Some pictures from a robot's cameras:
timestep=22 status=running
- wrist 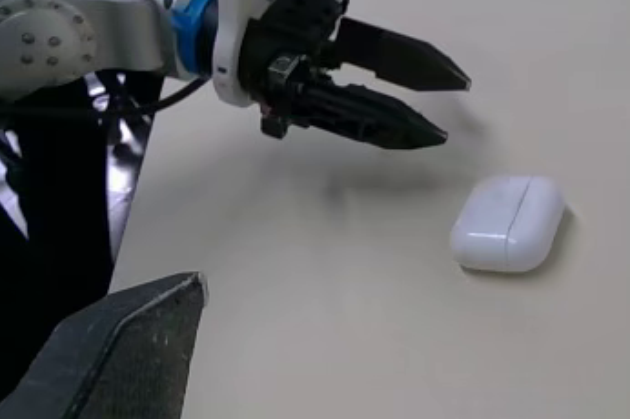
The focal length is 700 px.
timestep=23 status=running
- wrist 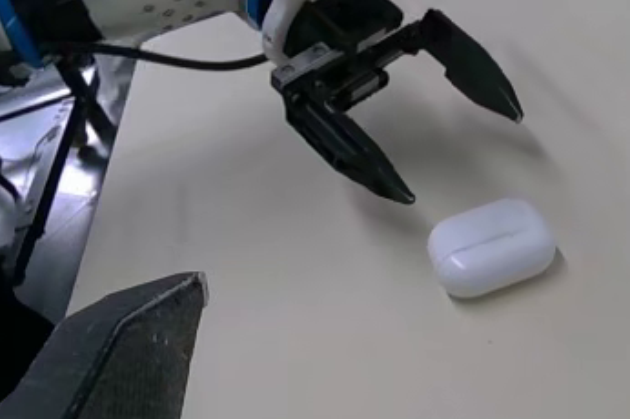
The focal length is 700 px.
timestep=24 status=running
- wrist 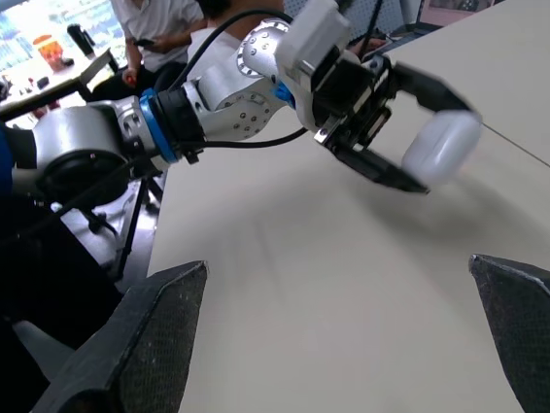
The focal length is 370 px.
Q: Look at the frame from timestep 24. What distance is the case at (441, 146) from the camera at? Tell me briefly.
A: The case at (441, 146) is at a depth of 23.2 centimetres.
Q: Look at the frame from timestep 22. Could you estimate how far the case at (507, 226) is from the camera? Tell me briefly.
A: The case at (507, 226) sits 30.9 centimetres from the camera.
